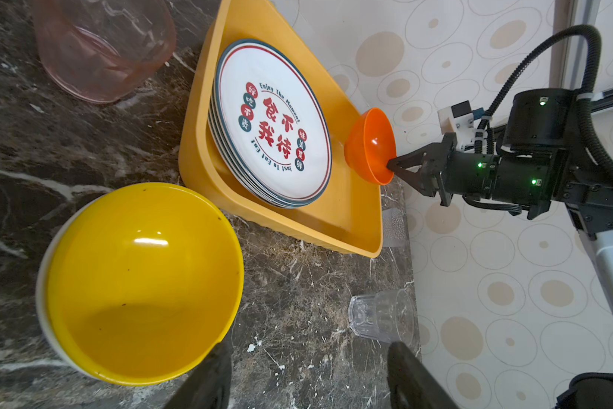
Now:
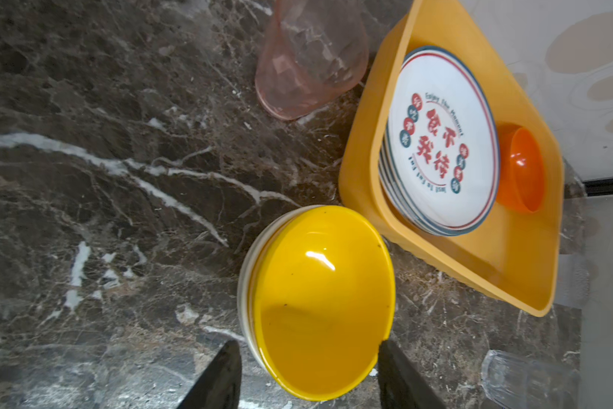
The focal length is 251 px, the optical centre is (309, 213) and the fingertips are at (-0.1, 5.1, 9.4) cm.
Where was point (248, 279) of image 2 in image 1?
[43, 285]
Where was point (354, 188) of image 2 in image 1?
[191, 169]
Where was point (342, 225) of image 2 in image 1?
[169, 202]
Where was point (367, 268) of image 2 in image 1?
[211, 242]
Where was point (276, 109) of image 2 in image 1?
[77, 88]
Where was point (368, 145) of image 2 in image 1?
[194, 122]
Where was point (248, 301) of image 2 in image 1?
[48, 312]
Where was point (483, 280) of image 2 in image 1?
[338, 241]
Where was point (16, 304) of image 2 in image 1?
out of view
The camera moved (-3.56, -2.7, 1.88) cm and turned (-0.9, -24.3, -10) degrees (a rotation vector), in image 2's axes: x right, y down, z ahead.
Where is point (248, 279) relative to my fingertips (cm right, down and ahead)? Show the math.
Match in image 1: (43, 285)
Lens distortion: small
With the camera's turn undone = (43, 285) rotated by (0.9, 24.3, 10) degrees = (201, 235)
Shift in x = 201 − 248 = -47 px
Pixels from centre = 201 − 309 = -108 px
Depth = (focal length × move right − pixels from centre × move ahead) ÷ shift = (251 × (-3.56) − (-108) × 1.88) ÷ (-47) = (-893.56 − (-203.04)) ÷ (-47) = -690.52 ÷ (-47) = 14.7 cm
Right of the camera ≈ -3.5 cm
Down from the camera ≈ 3.6 cm
Offset = (right, down, depth) − fingertips = (-3.5, 3.6, 14.7) − (-0.1, 5.1, 9.4) = (-3.4, -1.5, 5.3) cm
Between the fingers? no
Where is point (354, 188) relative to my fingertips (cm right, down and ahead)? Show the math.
Match in image 1: (191, 169)
Lens distortion: small
With the camera's turn undone = (191, 169) rotated by (0.9, 24.3, 10) degrees = (313, 160)
Shift in x = 313 − 354 = -41 px
Pixels from centre = 313 − 309 = 4 px
Depth = (focal length × move right − pixels from centre × move ahead) ÷ shift = (251 × (-3.56) − 4 × 1.88) ÷ (-41) = (-893.56 − 7.52) ÷ (-41) = -901.08 ÷ (-41) = 22.0 cm
Right of the camera ≈ 4.0 cm
Down from the camera ≈ -2.0 cm
Offset = (right, down, depth) − fingertips = (4.0, -2.0, 22.0) − (-0.1, 5.1, 9.4) = (4.1, -7.1, 12.6) cm
Between the fingers? no
